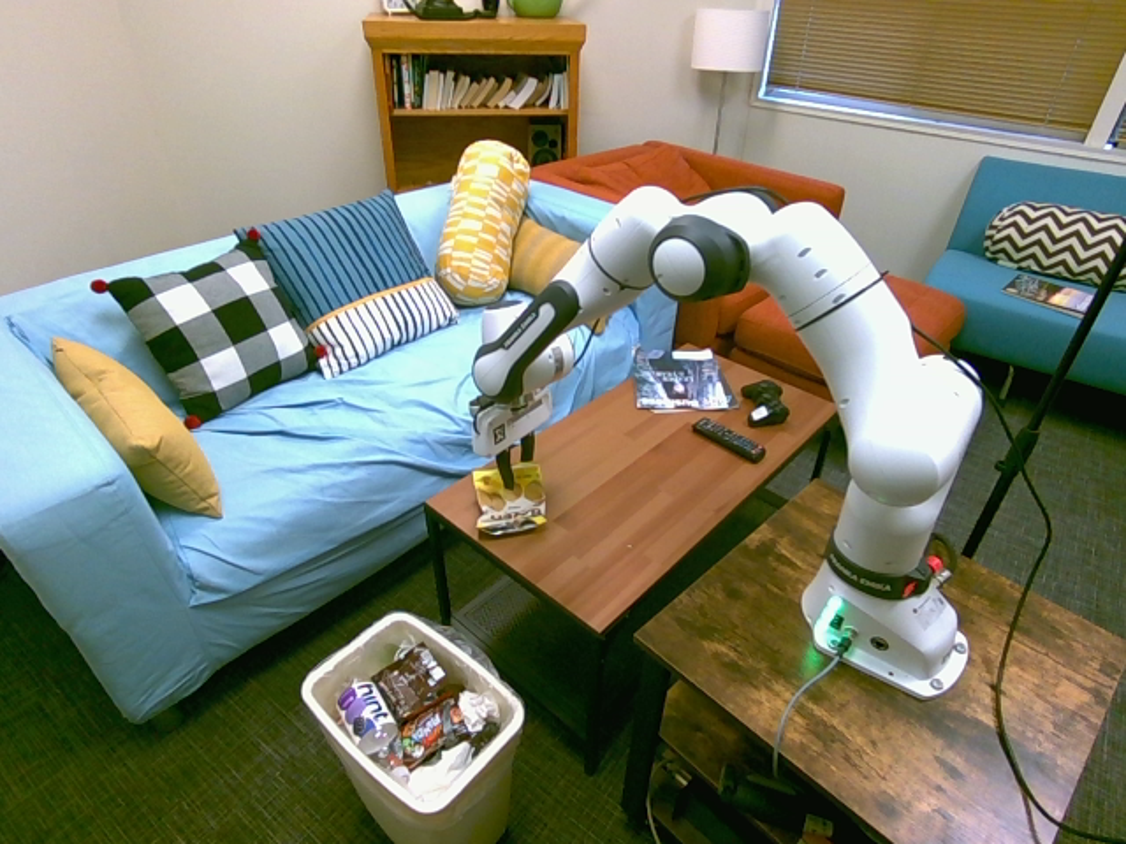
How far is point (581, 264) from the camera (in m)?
0.96
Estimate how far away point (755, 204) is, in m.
0.85
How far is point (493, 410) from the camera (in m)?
1.22
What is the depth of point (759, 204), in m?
0.86
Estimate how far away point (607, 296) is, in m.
0.96
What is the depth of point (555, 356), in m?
1.13
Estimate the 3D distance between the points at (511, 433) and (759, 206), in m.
0.59
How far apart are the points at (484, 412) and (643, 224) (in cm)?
46.0
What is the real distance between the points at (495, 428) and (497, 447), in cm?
3.7
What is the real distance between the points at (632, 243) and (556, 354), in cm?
27.2
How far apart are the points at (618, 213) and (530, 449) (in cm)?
54.4
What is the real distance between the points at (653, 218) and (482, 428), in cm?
48.5
